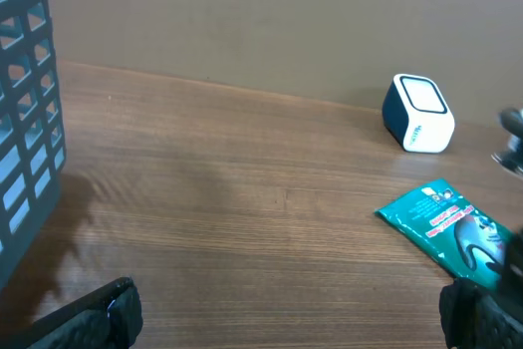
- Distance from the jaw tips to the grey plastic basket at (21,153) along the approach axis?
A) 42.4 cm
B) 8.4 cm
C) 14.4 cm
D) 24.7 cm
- C
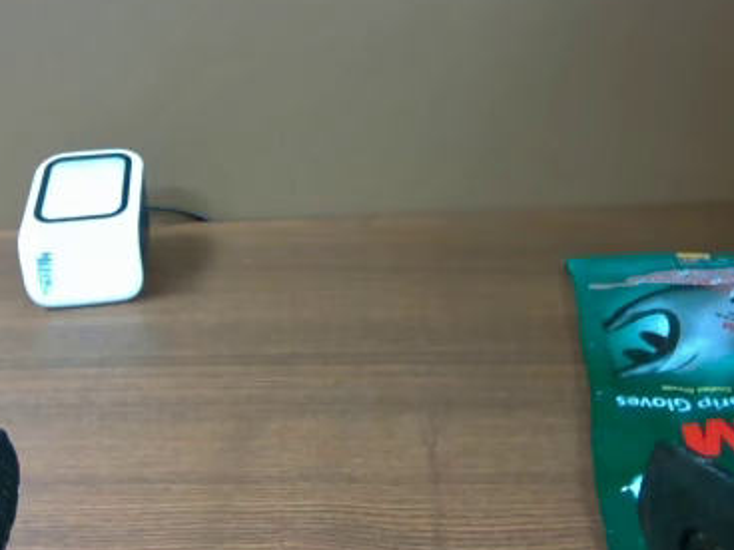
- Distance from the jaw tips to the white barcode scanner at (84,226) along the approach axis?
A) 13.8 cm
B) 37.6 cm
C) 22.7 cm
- B
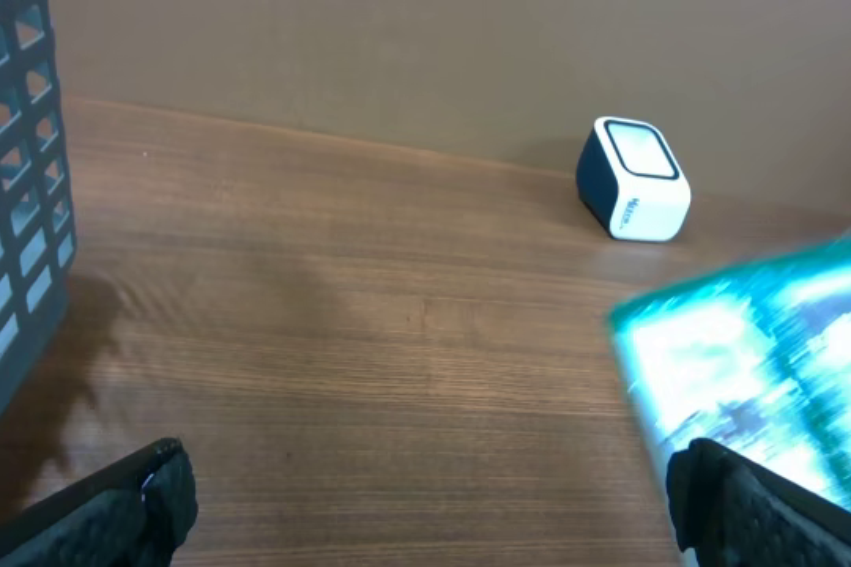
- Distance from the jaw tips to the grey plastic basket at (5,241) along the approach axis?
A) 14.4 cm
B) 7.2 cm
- A
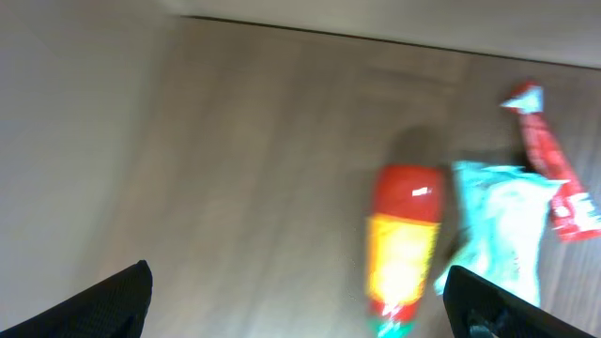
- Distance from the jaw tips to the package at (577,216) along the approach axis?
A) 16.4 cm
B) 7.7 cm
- A
